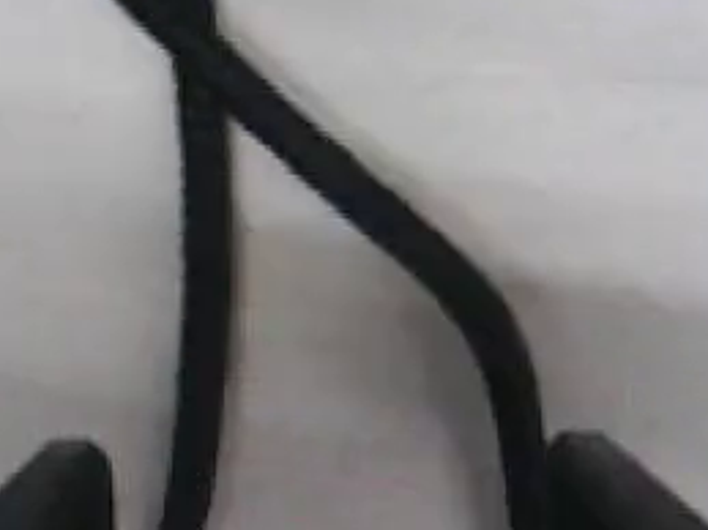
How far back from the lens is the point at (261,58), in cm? Around 16.6 centimeters
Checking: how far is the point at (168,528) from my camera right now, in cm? Around 18.3 centimeters
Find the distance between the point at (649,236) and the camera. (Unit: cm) Around 17.1 centimeters
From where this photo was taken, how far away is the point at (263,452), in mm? Around 181 millimeters
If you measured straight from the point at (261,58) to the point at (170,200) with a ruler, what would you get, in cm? Around 2.2 centimeters
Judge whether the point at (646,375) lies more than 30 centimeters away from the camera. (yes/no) No
